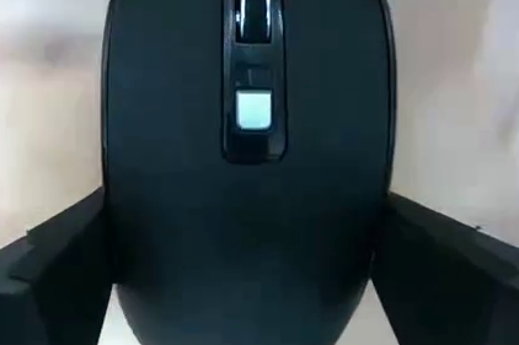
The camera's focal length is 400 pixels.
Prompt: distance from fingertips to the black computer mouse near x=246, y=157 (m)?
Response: 0.030

